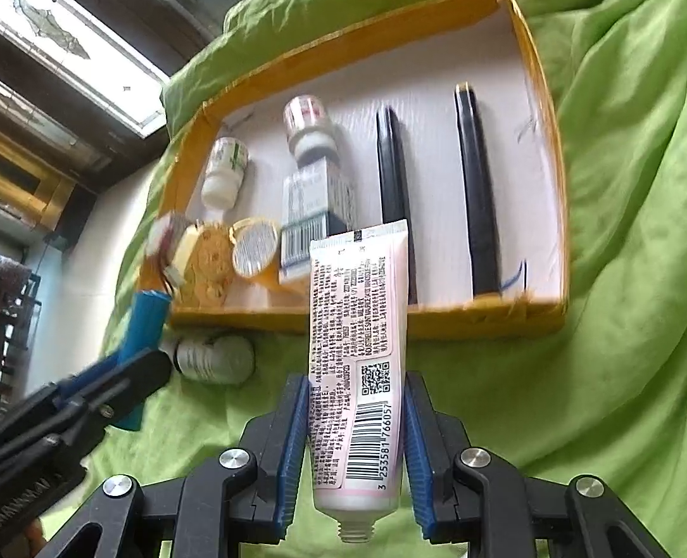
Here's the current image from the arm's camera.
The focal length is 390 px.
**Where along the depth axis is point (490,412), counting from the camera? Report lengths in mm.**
161

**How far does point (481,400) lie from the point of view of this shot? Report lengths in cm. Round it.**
17

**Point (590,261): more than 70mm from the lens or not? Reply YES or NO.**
YES.

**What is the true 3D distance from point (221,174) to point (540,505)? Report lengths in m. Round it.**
0.31

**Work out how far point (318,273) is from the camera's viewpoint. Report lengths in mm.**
131

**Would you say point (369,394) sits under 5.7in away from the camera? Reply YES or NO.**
YES.

